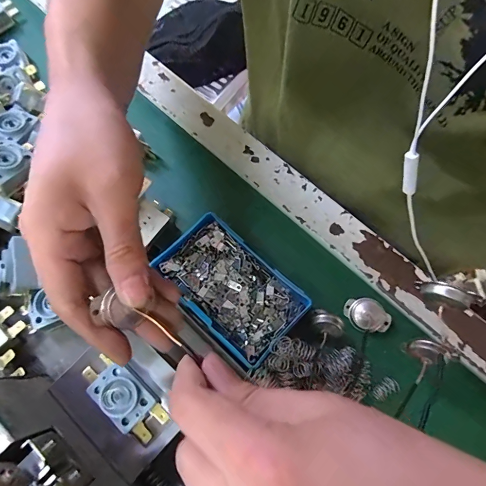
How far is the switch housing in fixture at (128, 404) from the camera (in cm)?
21.8
